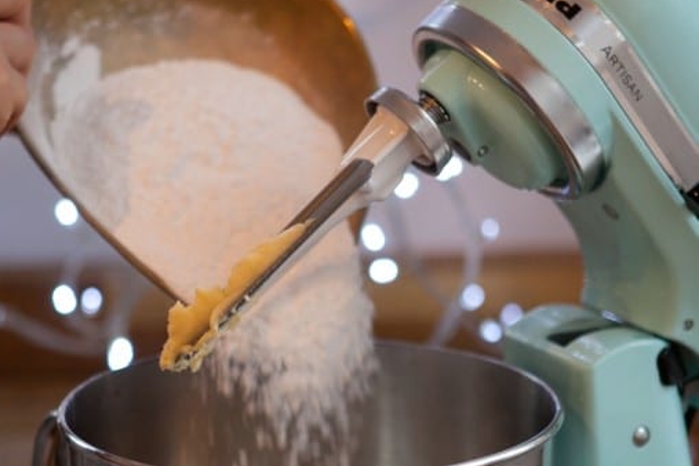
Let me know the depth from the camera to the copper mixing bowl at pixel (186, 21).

1.150m

